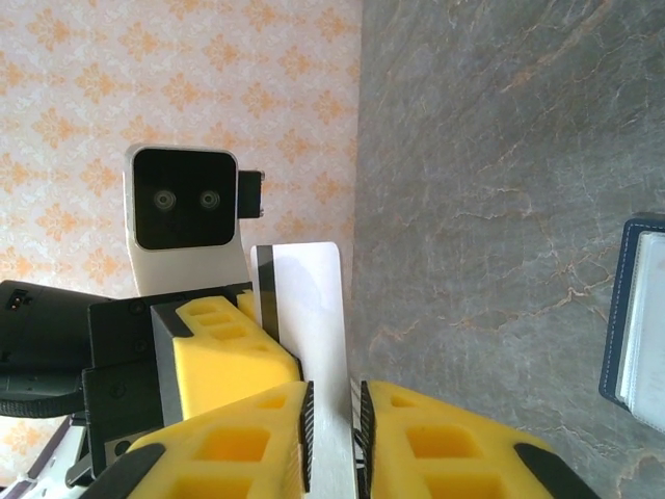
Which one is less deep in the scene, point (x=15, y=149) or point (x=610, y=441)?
point (x=610, y=441)

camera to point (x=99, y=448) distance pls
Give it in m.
approx. 0.150 m

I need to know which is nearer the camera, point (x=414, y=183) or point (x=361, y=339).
point (x=414, y=183)

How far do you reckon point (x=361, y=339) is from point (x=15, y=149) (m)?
approx. 0.598 m

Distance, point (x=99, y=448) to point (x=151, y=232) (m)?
approx. 0.083 m

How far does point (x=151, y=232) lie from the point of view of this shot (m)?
approx. 0.165 m

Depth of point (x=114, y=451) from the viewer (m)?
approx. 0.153 m

